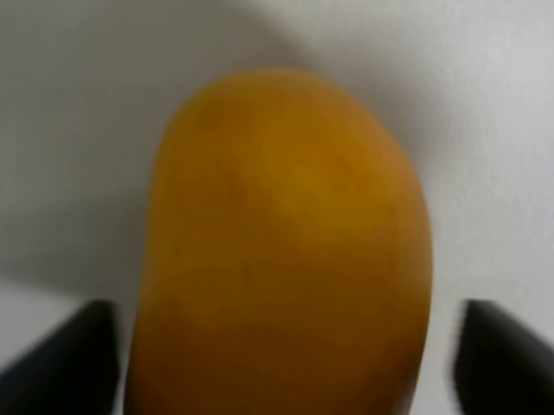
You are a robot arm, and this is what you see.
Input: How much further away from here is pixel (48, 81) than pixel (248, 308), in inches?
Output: 1.5
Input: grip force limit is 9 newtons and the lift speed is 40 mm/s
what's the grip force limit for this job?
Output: 9 newtons
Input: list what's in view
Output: an orange-yellow fruit-like object, a pale surface with shadows, and two dark gripper tips.
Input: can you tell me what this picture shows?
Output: a close-up of a rounded yellow-orange object, maybe a mango, on a pale surface with dark blurry gripper tips at the bottom corners.
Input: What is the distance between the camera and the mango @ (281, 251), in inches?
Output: 3.2
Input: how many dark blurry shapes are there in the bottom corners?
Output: two, one on each side
